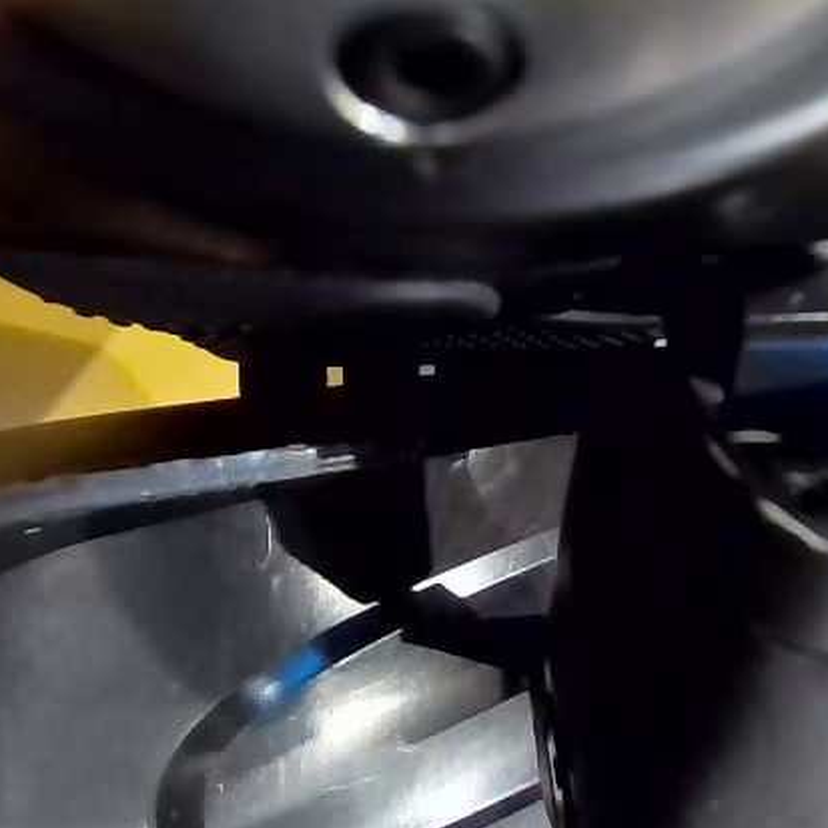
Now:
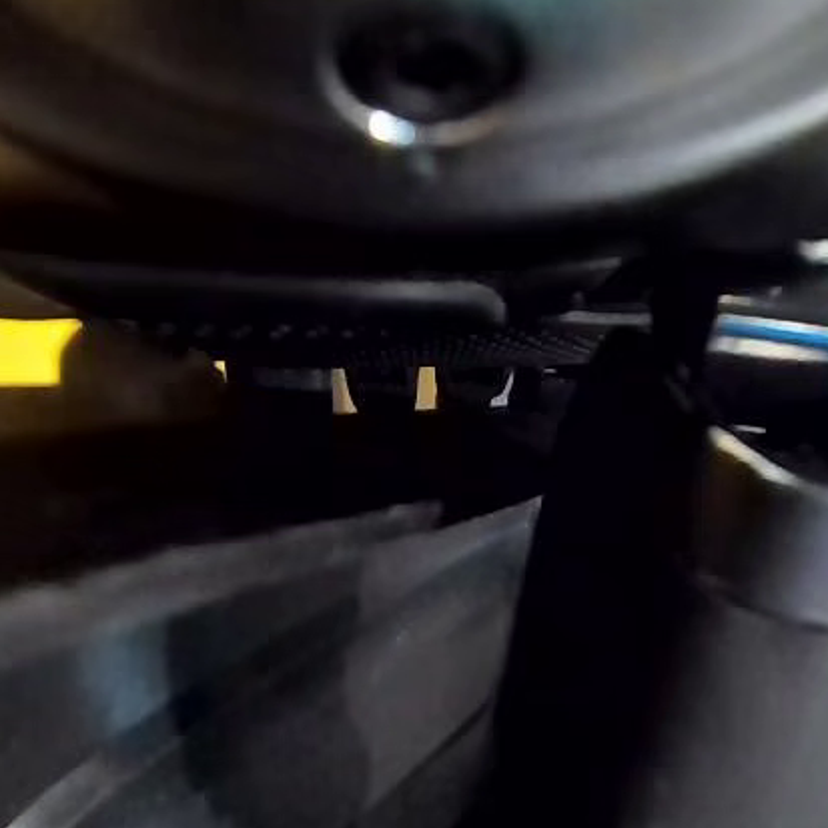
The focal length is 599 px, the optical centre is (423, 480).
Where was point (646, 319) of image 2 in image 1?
on the gripper
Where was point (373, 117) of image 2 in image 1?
moved
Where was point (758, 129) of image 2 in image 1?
on the gripper
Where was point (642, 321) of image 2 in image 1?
on the gripper
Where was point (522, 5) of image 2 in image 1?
on the gripper
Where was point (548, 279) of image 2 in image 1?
on the gripper
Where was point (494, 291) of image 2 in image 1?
on the gripper
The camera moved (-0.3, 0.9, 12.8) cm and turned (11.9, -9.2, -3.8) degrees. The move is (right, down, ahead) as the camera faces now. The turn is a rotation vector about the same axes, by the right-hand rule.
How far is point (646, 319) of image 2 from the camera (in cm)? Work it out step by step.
Match in image 1: it moves with the camera, so can't triangulate
Estimated depth ≈ 6.4 cm
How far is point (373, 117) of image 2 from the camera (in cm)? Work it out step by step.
Match in image 1: it moved, so can't triangulate
Estimated depth ≈ 4.3 cm
